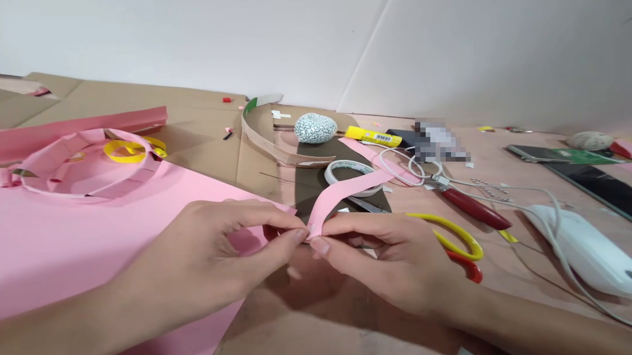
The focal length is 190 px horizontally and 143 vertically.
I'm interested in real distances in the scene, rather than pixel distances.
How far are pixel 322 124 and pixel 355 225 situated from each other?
247 mm

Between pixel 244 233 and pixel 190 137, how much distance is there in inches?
9.03

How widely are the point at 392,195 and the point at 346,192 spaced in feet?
0.501

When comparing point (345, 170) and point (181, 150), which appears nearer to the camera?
point (181, 150)

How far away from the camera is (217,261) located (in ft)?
0.323

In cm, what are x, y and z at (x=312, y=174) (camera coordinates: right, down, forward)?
(-0.8, -0.6, 30.0)

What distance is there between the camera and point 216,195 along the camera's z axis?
0.214m

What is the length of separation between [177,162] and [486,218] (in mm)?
460

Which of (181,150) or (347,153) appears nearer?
(181,150)

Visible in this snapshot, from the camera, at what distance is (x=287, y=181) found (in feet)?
0.904

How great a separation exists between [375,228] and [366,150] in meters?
0.287

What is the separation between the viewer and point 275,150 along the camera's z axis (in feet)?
0.943

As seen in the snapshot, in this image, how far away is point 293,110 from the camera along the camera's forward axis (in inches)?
17.97

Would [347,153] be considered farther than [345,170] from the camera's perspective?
Yes

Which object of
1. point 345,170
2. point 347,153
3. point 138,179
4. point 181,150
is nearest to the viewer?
point 138,179

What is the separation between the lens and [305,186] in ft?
0.911

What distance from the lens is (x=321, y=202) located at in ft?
0.607

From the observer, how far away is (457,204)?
32.7cm

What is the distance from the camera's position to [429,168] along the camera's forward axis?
39.9 cm

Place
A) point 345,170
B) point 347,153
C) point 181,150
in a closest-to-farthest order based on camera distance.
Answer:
1. point 181,150
2. point 345,170
3. point 347,153

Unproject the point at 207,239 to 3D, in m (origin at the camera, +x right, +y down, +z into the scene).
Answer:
(-0.061, 0.046, 0.095)

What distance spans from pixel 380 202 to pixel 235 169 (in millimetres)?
223

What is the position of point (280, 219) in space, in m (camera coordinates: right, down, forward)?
(-0.027, 0.041, 0.133)
